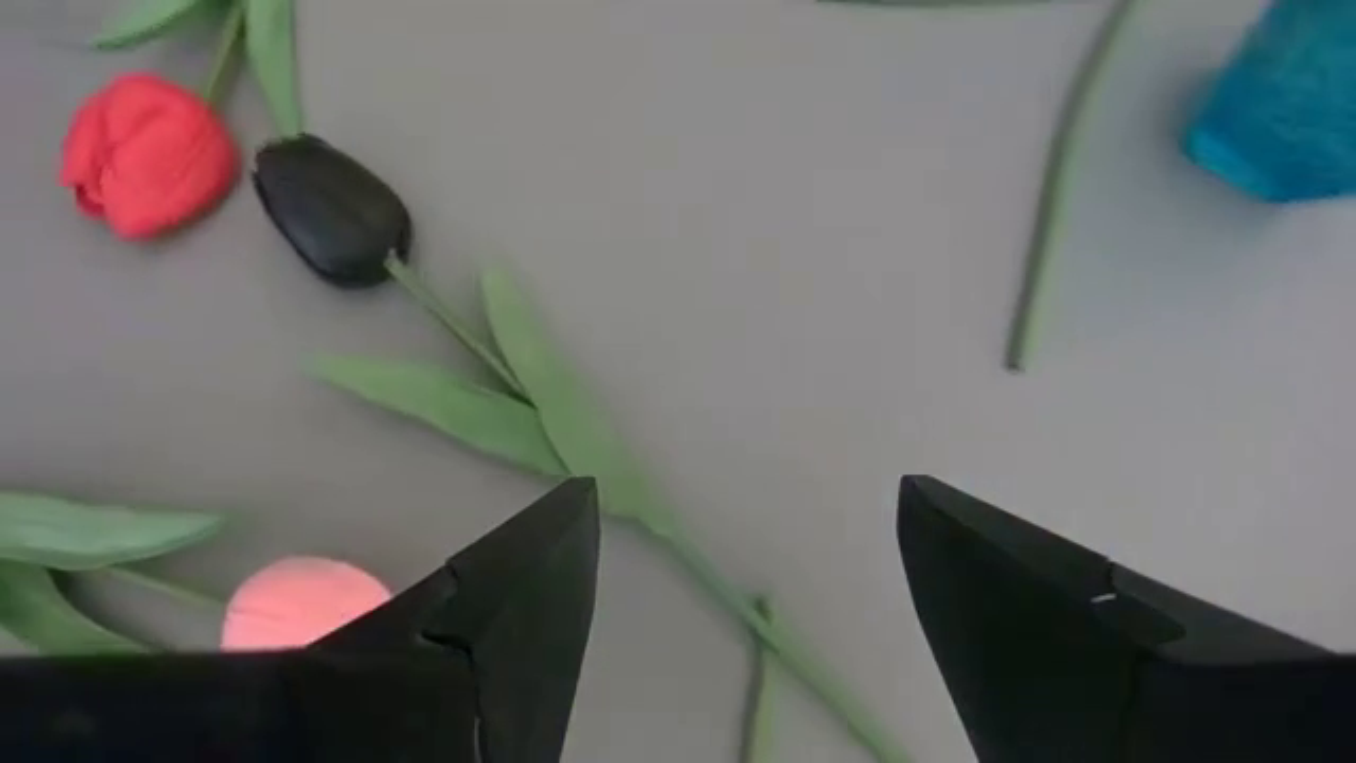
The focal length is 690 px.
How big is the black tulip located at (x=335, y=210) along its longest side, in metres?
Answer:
0.046 m
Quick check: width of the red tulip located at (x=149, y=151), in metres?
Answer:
0.045 m
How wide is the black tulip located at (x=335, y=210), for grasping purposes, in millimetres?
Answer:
30 mm
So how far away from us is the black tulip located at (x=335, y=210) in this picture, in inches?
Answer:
7.5 in
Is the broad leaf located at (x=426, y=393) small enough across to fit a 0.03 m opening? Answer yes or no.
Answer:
yes
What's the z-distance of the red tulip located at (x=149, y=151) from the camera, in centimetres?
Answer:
19.1 cm
